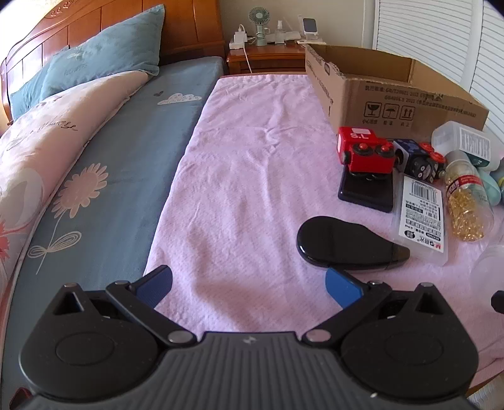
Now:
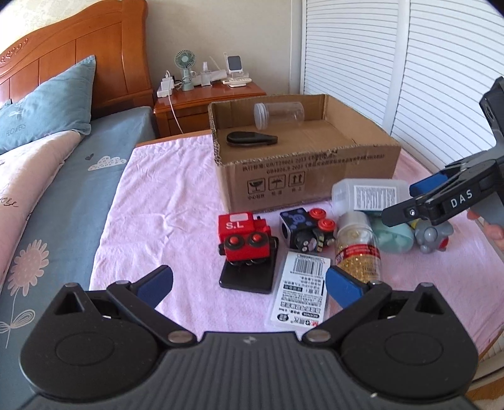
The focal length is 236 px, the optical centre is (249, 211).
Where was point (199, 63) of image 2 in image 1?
[273, 22]
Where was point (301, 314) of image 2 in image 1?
[425, 234]
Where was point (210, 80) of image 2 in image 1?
[284, 39]
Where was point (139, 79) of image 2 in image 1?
[211, 29]
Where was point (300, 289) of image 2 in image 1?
[421, 211]
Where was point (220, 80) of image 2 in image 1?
[294, 41]
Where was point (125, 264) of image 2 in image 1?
[221, 169]
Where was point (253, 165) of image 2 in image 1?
[375, 86]
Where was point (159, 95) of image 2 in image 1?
[231, 46]
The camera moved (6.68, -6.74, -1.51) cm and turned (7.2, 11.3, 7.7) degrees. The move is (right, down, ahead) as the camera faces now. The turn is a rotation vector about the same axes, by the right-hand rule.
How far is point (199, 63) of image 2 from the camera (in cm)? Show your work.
Same point in image 1: (273, 22)
Lens distortion: too large to triangulate
Depth by eye ≈ 106.2 cm
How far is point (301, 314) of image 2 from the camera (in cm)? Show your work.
Same point in image 1: (425, 234)
Lens distortion: too large to triangulate
Depth by eye ≈ 18.6 cm
